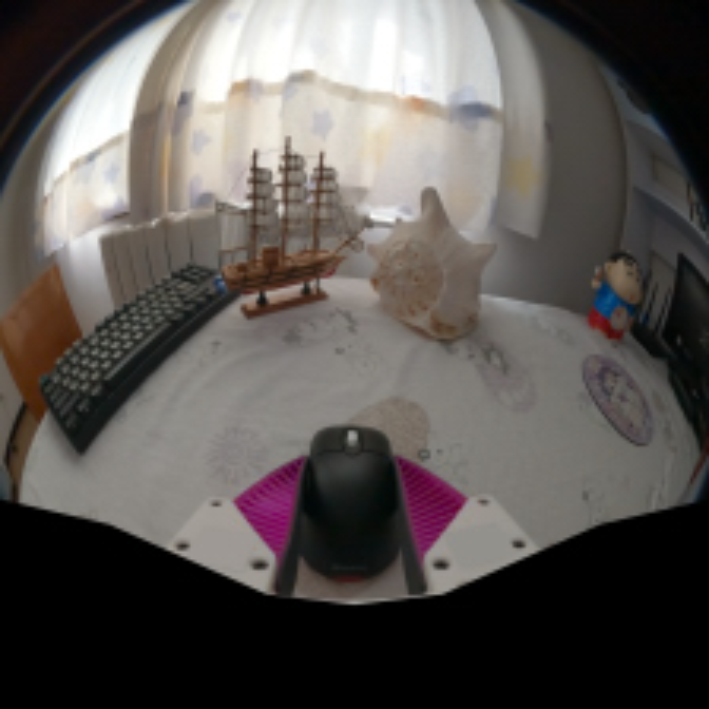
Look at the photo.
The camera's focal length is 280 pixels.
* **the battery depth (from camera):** not in view
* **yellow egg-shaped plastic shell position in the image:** not in the image
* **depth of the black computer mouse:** 11.7 centimetres
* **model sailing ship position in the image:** 286,223
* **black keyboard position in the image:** 128,343
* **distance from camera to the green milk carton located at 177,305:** no green milk carton in view
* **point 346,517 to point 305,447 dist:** 10.8 centimetres
